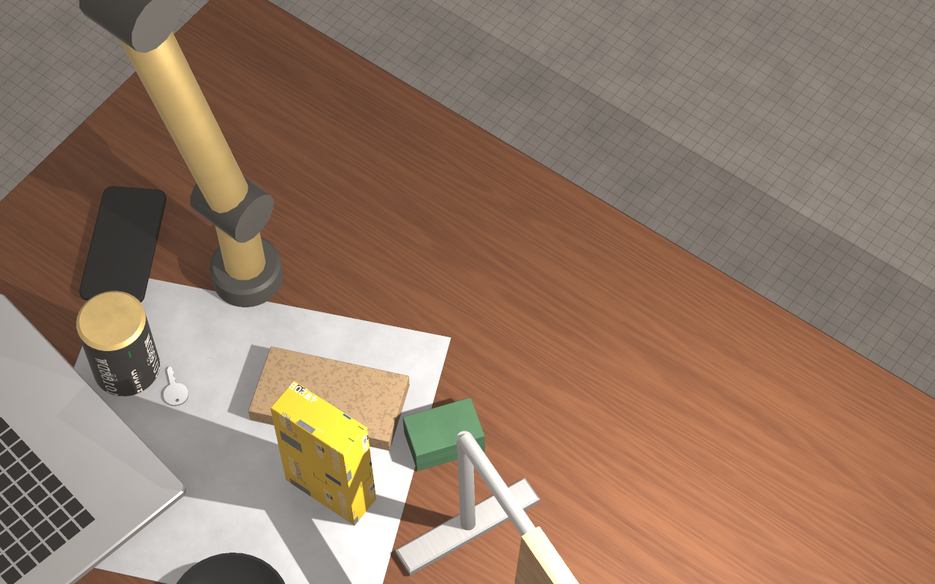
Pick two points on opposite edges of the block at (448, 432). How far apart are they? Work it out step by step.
Actual size ≈ 8.0 cm
Edges: (408, 444), (480, 423)
Size in the image = sqrt((480 - 408)^2 + (444 - 423)^2) = 75 px
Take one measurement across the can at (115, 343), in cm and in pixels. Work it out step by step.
Actual size ≈ 7.2 cm
Edges: (85, 353), (151, 333)
Size in the image = sqrt((151 - 85)^2 + (353 - 333)^2) = 69 px
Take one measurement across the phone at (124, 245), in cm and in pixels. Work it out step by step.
Actual size ≈ 7.5 cm
Edges: (92, 238), (154, 252)
Size in the image = sqrt((154 - 92)^2 + (252 - 238)^2) = 64 px
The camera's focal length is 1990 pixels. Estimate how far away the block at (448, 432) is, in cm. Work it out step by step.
Distance from the camera = focal length * actual size / size in the image = 1990 * 8.0 / 75 = 212.3 cm
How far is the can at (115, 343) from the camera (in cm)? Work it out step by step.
Distance from the camera = focal length * actual size / size in the image = 1990 * 7.2 / 69 = 207.7 cm
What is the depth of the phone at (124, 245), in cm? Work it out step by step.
Distance from the camera = focal length * actual size / size in the image = 1990 * 7.5 / 64 = 233.2 cm
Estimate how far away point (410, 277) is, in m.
2.271
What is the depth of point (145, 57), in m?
1.817
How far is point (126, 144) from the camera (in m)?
2.375
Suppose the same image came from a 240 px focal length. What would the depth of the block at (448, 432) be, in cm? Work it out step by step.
Distance from the camera = focal length * actual size / size in the image = 240 * 8.0 / 75 = 25.6 cm
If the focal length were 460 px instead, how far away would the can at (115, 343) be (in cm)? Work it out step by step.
Distance from the camera = focal length * actual size / size in the image = 460 * 7.2 / 69 = 48.0 cm
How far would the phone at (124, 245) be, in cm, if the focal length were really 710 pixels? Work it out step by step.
Distance from the camera = focal length * actual size / size in the image = 710 * 7.5 / 64 = 83.2 cm
